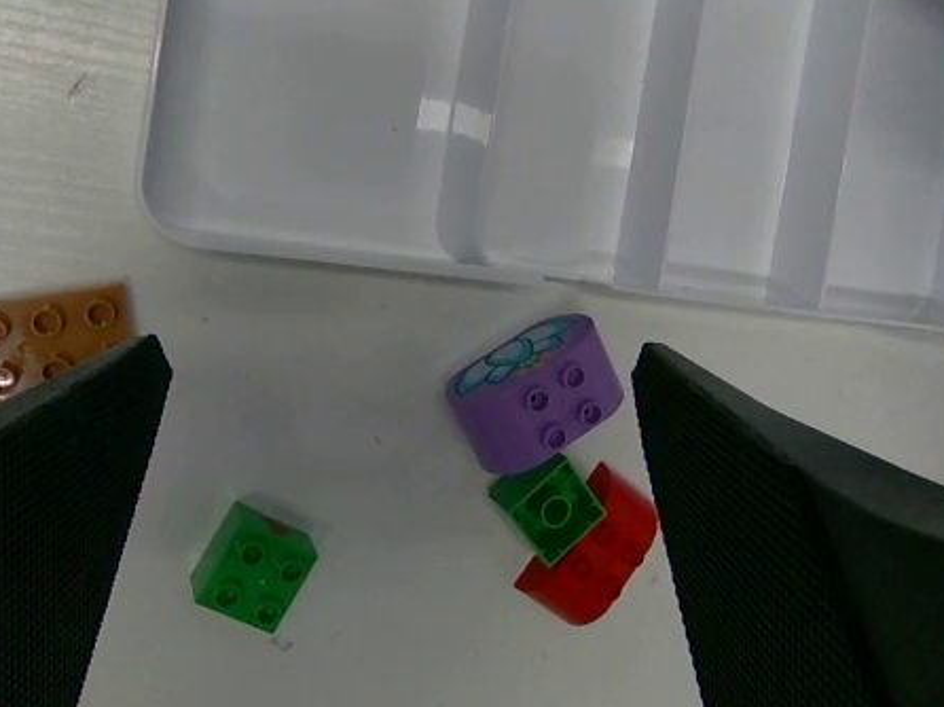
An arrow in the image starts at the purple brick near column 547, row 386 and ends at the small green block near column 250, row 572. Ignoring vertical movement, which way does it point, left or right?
left
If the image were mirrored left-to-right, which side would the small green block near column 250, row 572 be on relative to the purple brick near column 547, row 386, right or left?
right
